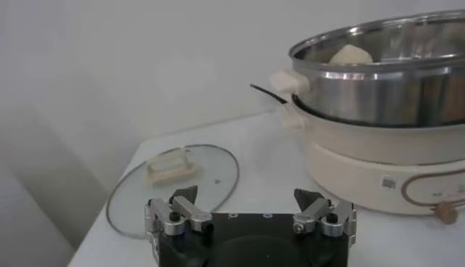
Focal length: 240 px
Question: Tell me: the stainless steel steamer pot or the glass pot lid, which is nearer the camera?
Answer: The stainless steel steamer pot

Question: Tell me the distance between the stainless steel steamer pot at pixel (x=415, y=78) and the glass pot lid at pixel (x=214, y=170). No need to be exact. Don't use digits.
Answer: Fifteen inches

